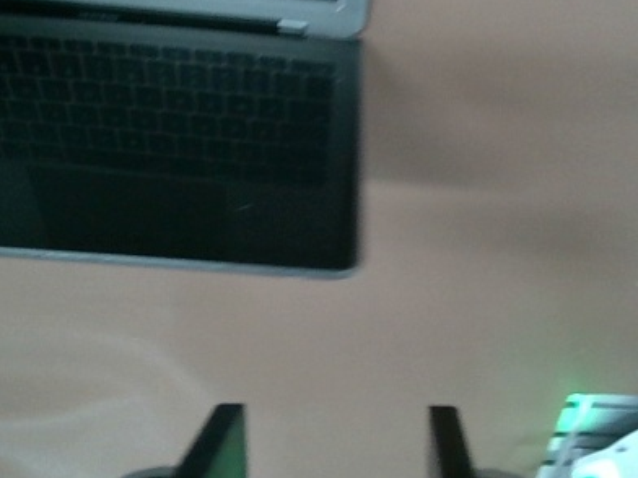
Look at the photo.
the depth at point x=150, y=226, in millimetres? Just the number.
220
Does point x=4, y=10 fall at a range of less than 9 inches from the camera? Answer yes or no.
No
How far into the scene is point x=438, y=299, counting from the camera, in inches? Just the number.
18.8
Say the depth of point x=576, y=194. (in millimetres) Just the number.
421
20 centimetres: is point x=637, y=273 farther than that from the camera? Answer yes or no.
Yes
